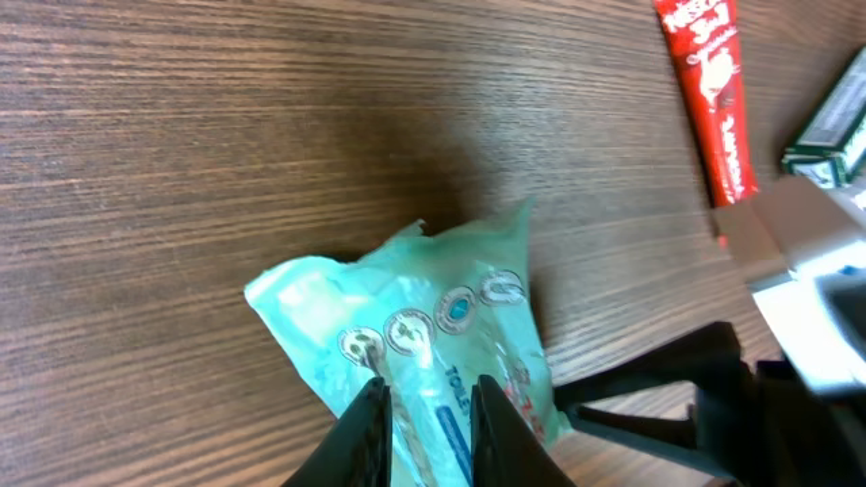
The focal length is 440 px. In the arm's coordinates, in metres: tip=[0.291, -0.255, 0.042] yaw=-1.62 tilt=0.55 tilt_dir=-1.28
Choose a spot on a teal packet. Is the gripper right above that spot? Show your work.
Teal packet: at (413, 317)
Where the gripper would land: (371, 335)
Gap right in the picture ≈ 0.011 m
Gap up in the picture ≈ 0.006 m
Picture right, in the arm's axes = (cos(yaw), sin(yaw)) = (cos(-1.62), sin(-1.62)) = (-0.049, -0.999)
Picture up, in the arm's axes = (-sin(yaw), cos(yaw)) = (0.999, -0.049)
Move = gap right × picture right + gap up × picture up = 0.011 × (-0.049, -0.999) + 0.006 × (0.999, -0.049) = (0.005, -0.011) m
Goal = tip + move = (0.291, -0.255) + (0.005, -0.011) = (0.296, -0.266) m
Distance to move = √(0.005² + (-0.011)²) = 0.012 m
Lined up (within 0.02 m)? 0.012 < 0.02, so yes
